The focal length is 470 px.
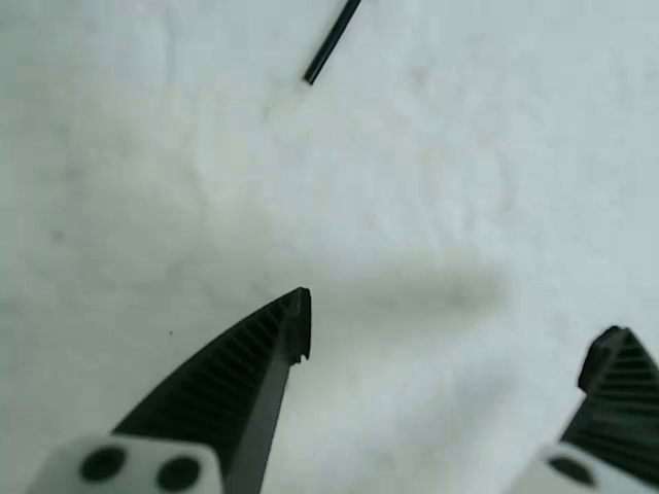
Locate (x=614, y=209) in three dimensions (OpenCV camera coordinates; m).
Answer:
(0.088, -0.010, 0.142)

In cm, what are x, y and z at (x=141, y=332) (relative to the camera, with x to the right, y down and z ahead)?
(-5.7, 2.9, 14.6)

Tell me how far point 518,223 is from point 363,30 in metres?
0.075

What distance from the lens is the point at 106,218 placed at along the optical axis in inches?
5.65

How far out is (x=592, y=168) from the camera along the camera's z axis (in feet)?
0.466

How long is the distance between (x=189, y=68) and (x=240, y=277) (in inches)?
2.57

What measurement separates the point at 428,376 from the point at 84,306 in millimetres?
109

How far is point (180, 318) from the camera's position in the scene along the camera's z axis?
0.146m

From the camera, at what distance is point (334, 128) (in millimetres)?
142

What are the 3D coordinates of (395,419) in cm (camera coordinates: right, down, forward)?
(2.2, 5.5, 14.4)

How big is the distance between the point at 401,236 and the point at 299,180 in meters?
0.035

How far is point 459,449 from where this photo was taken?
144mm

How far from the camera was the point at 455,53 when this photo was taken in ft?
0.465

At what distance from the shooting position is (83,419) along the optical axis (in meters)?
0.145

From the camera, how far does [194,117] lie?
0.143 meters

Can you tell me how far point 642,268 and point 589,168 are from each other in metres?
0.034

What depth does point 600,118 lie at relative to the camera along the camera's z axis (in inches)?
5.58

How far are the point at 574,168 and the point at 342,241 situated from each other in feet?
0.241
